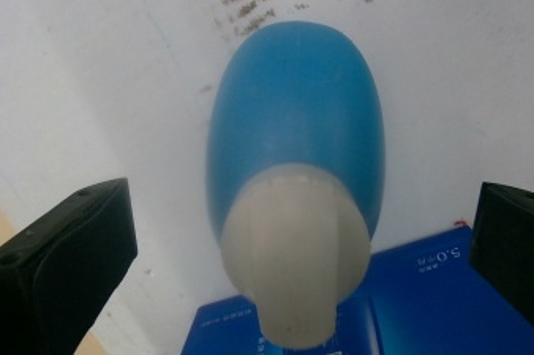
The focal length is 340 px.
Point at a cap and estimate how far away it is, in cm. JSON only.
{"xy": [294, 267], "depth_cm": 6.7}
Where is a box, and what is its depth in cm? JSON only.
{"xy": [421, 291], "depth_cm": 23.2}
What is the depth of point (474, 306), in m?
0.205
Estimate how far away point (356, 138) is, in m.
0.089
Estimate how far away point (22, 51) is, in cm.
25.0
